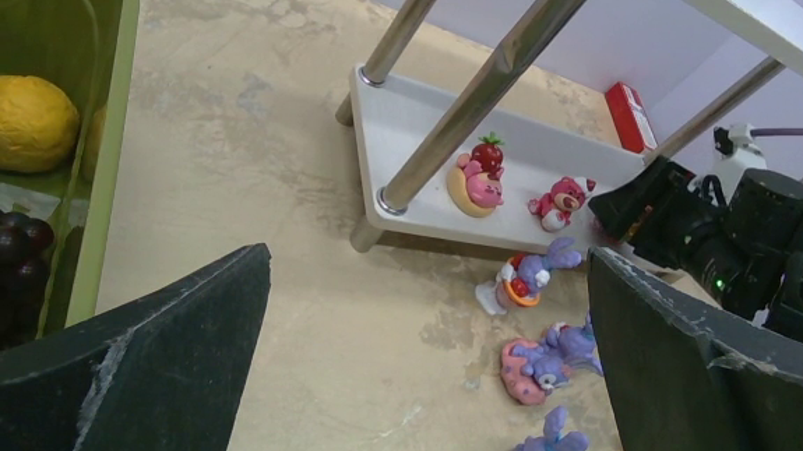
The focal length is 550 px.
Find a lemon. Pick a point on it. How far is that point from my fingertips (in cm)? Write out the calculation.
Where the fingertips would meet: at (425, 259), depth ≈ 14.8 cm
Lemon: at (38, 116), depth ≈ 33.4 cm
Ahead = object depth − fingertip depth = 33.4 − 14.8 = 18.6 cm
Right of the fingertips ≈ -25.1 cm
Down from the fingertips ≈ -5.7 cm
Straight-line distance = √(ahead² + right² + down²) = √(18.6² + (-25.1)² + (-5.7)²) = 31.8 cm
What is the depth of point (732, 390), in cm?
7.2
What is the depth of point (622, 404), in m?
0.117
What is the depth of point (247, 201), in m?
0.471
